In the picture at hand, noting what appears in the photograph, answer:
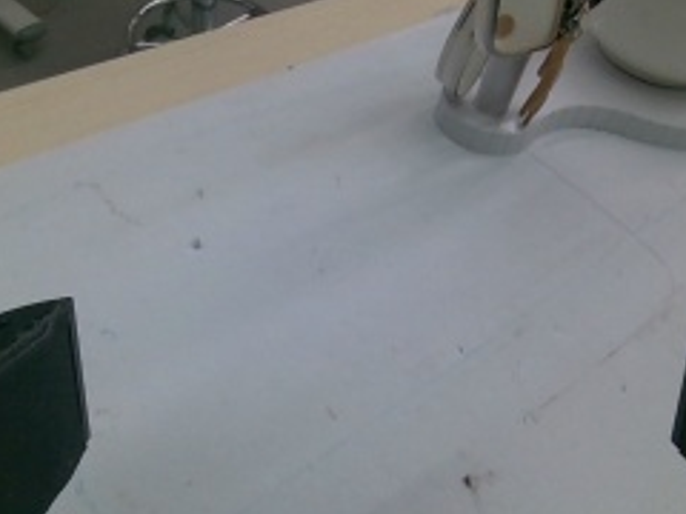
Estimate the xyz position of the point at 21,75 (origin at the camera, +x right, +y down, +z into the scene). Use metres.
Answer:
(-0.679, -0.383, 1.299)

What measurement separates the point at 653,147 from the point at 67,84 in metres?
0.351

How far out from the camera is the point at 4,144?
33.2 cm

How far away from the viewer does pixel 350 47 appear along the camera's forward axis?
403mm

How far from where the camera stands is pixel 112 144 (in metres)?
0.319

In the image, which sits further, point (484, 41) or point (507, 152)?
point (507, 152)

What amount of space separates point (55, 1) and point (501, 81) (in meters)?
1.488

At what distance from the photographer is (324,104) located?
1.191 ft

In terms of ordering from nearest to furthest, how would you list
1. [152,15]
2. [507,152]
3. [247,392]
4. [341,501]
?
[341,501], [247,392], [507,152], [152,15]

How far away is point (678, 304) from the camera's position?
0.301 metres

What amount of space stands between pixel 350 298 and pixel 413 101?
15.3 centimetres

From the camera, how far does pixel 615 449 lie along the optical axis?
24.6 cm

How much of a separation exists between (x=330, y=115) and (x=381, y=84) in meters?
0.047

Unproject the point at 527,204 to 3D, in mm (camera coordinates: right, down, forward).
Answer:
(96, -27, 331)

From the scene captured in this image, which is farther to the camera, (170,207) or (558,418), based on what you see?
(170,207)

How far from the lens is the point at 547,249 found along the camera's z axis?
1.024 feet

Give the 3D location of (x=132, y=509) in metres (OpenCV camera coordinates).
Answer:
(-0.072, 0.087, 0.206)

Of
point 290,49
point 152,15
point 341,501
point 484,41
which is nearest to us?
point 341,501

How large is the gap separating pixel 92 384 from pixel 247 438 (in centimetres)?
6.4

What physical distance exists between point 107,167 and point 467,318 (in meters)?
0.190

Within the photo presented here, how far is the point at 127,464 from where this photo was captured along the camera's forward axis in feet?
0.708

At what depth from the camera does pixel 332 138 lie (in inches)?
13.55

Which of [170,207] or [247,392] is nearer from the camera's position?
[247,392]
